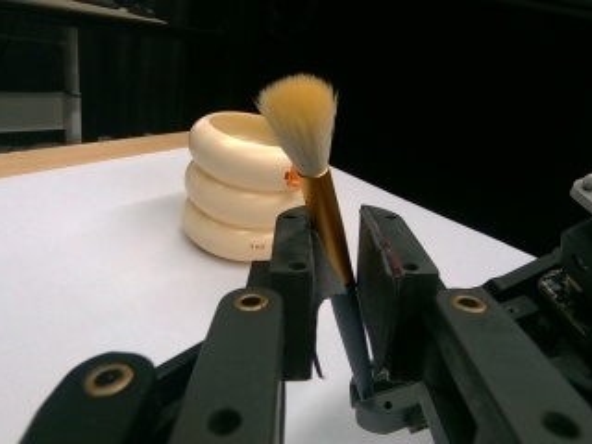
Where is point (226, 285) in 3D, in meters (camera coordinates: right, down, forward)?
(-0.052, 0.047, 0.299)

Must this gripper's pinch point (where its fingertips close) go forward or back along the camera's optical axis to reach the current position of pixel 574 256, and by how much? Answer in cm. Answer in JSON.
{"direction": "forward", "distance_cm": 5.5}

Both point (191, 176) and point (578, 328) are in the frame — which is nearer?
point (578, 328)

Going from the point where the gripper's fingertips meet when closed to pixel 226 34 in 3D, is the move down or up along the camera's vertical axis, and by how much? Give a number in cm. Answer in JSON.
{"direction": "up", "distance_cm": 64.1}

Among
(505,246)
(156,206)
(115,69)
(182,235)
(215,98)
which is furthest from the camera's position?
(115,69)

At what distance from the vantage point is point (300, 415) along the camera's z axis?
218 mm

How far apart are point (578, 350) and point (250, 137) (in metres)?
0.27

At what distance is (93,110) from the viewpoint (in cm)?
166.6

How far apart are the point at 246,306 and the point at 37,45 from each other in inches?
70.29

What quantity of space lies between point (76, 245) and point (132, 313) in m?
0.09

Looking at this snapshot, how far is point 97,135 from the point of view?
1.73 m

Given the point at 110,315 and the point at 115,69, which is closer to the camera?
the point at 110,315

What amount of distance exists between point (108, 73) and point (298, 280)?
1857 millimetres

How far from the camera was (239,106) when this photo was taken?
4.571 feet

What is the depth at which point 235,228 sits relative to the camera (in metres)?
0.31

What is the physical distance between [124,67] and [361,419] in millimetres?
1848

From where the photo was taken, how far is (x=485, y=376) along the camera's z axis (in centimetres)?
5.5

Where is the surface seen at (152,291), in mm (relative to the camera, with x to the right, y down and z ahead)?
(-98, 48, 275)

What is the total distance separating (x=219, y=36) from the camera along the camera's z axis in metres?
1.39

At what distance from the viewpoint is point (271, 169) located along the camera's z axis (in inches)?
11.10

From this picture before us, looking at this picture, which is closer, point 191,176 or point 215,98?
point 191,176

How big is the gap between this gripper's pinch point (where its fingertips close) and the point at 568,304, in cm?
12.4

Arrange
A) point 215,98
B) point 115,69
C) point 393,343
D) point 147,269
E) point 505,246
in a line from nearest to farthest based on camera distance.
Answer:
point 393,343 < point 147,269 < point 505,246 < point 215,98 < point 115,69

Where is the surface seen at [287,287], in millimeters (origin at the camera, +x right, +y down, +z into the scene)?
(-2, 13, 79)

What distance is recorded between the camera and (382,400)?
0.15 metres

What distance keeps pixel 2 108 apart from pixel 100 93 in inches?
13.81

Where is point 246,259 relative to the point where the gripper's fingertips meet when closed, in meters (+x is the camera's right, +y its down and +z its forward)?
(-0.049, 0.022, 0.205)
